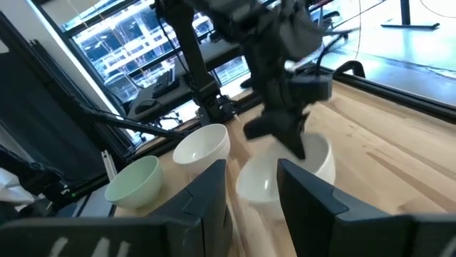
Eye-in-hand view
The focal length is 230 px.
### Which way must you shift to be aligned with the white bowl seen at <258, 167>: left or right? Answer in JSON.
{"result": "right"}

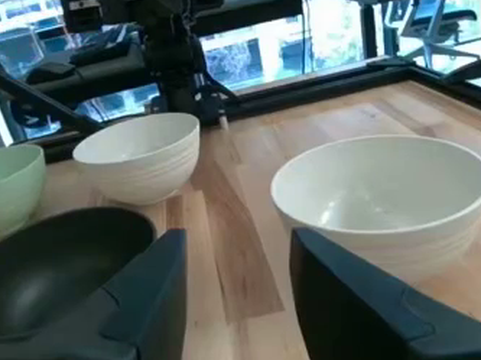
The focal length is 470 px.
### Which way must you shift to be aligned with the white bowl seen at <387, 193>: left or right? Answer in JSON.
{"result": "right"}

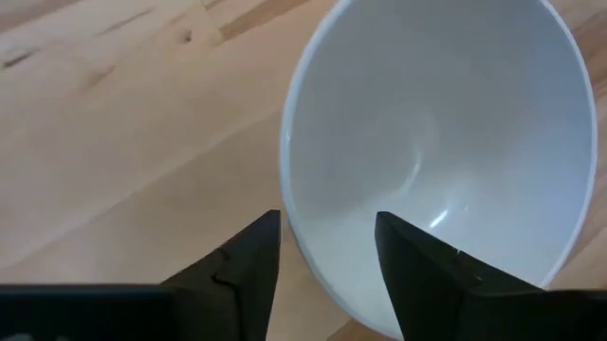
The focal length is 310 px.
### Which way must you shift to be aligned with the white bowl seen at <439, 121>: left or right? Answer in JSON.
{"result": "right"}

